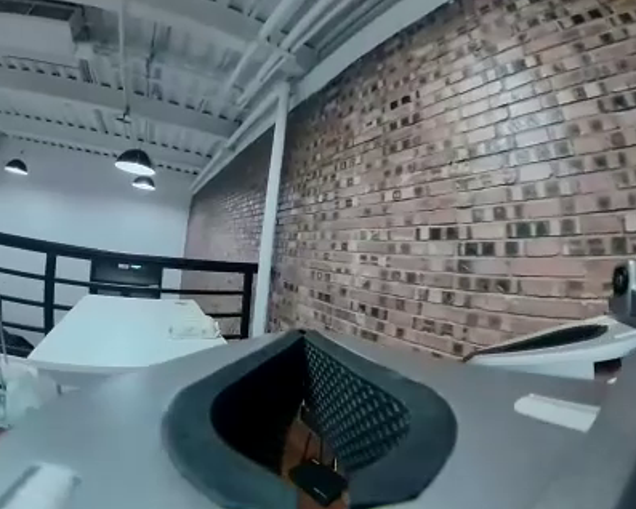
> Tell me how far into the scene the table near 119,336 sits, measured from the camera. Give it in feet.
Approximately 2.3 feet.
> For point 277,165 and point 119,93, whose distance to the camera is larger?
Point 119,93 is more distant.
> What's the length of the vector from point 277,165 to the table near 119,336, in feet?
That's roughly 4.9 feet.
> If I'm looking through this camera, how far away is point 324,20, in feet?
It's roughly 4.0 feet from the lens.
